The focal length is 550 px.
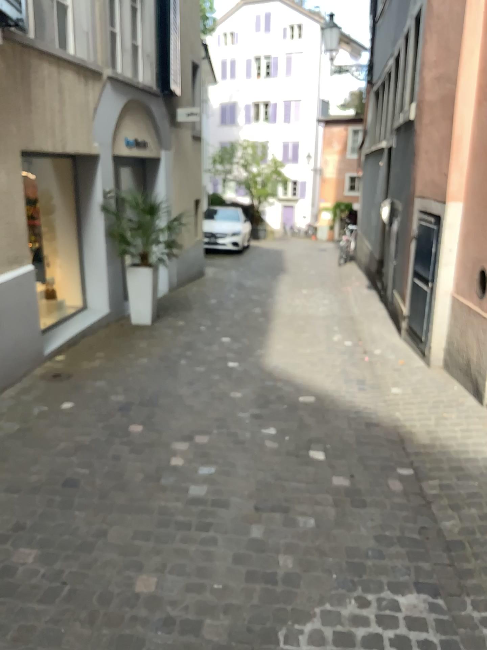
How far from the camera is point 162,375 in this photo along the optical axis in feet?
15.0

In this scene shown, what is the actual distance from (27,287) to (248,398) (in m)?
2.05

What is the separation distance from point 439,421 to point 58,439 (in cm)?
253

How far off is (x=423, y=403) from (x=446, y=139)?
2142 mm

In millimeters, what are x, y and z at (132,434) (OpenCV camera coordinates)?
(-705, 741, 3479)

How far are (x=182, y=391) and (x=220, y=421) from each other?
0.62 m

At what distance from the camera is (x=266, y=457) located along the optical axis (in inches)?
129

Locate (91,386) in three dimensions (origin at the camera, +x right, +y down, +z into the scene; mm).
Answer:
(-1192, 537, 4301)

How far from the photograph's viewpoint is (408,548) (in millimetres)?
2457

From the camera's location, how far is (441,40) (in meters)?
4.64

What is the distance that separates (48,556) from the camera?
231 centimetres

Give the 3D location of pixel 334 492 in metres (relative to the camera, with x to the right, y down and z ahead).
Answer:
(0.49, 0.93, 2.90)

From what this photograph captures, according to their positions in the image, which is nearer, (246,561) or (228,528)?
(246,561)

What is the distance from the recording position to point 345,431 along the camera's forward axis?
365 cm

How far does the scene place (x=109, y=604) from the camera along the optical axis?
2.07m

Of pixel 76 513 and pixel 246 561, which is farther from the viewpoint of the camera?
pixel 76 513

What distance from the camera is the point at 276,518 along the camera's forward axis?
2.65m

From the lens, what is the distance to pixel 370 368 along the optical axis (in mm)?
4918

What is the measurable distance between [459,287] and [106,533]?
3326mm

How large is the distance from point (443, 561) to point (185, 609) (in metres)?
1.14
